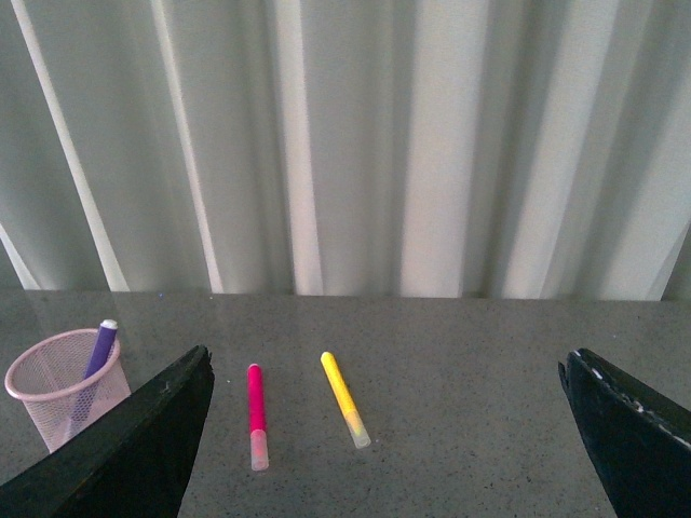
Prompt: The cup at pixel x=58, y=399 nearer to the lens than the spot at pixel x=475, y=79? Write 1 for yes and 0 for no.
Response: 1

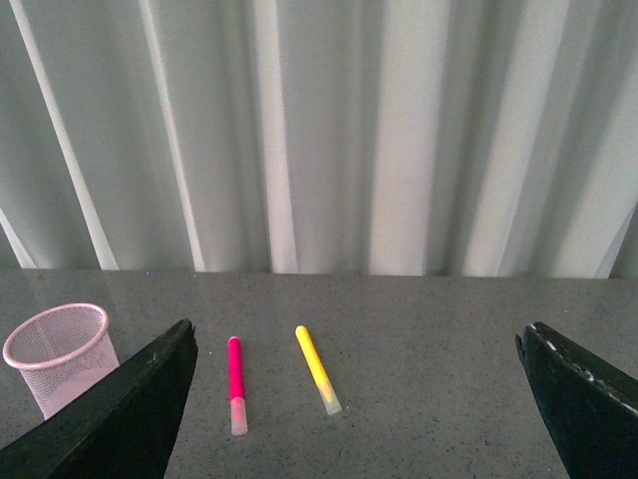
Prompt: The spot at pixel x=162, y=284 nearer to the lens than the spot at pixel x=95, y=400? Write 1 for yes and 0 for no.
Response: 0

